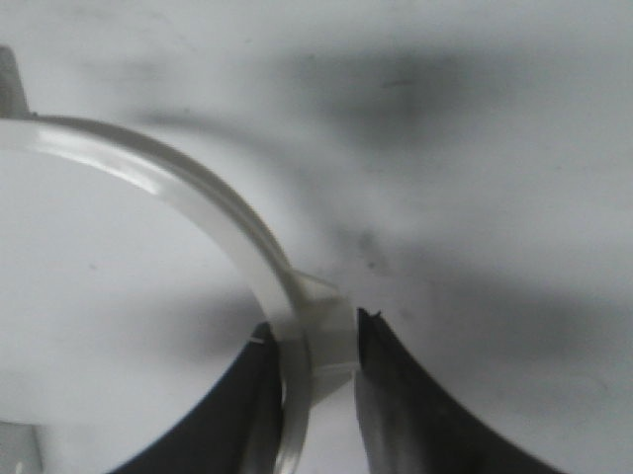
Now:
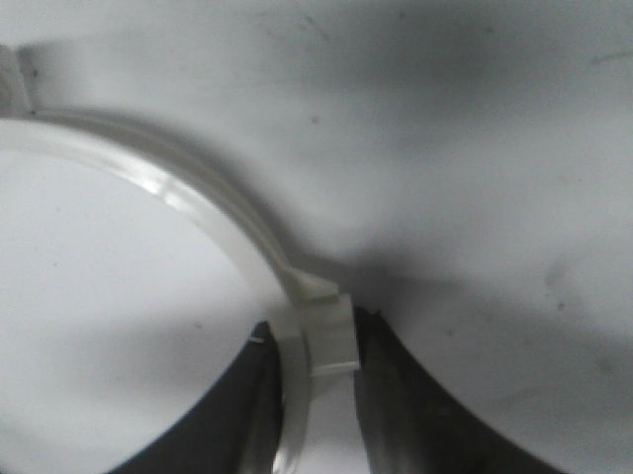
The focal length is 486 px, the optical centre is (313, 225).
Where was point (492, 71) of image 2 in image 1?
[309, 96]
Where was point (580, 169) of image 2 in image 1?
[371, 170]
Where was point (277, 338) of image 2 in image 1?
on the gripper
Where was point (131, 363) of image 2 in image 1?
[30, 303]
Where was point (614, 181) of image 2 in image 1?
[395, 180]
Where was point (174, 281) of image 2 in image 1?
[69, 238]
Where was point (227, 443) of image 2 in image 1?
on the gripper
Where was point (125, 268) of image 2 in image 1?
[30, 224]
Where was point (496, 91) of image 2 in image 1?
[312, 110]
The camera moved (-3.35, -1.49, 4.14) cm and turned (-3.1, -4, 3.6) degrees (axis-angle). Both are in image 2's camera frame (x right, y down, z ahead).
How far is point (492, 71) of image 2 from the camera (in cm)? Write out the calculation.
Match in image 1: (309, 96)
Lens distortion: small
Without the rotation = (309, 96) rotated by (3.1, 4, -3.6) degrees = (334, 67)
Shift in x = 334 − 492 = -158 px
Pixels from centre = 334 − 313 = 21 px
Depth = (focal length × move right − pixels from centre × move ahead) ÷ shift = (486 × (-3.35) − 21 × 4.14) ÷ (-158) = (-1628.1 − 86.94) ÷ (-158) = -1715.04 ÷ (-158) = 10.9 cm
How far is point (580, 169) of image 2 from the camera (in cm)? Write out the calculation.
Match in image 1: (371, 170)
Lens distortion: small
Without the rotation = (371, 170) rotated by (3.1, 4, -3.6) degrees = (402, 138)
Shift in x = 402 − 580 = -178 px
Pixels from centre = 402 − 313 = 89 px
Depth = (focal length × move right − pixels from centre × move ahead) ÷ shift = (486 × (-3.35) − 89 × 4.14) ÷ (-178) = (-1628.1 − 368.46) ÷ (-178) = -1996.56 ÷ (-178) = 11.2 cm
